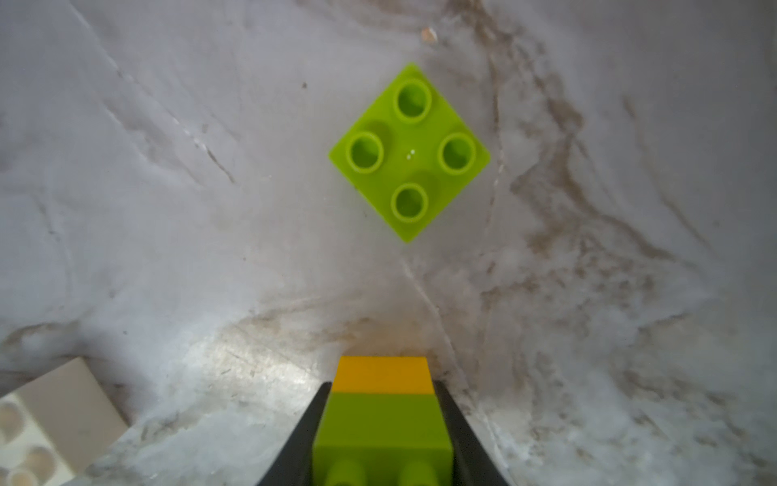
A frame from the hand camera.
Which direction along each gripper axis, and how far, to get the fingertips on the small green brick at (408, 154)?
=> right: 0.006 m; up: 0.075 m; forward: 0.011 m
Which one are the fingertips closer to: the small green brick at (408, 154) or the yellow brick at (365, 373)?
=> the yellow brick
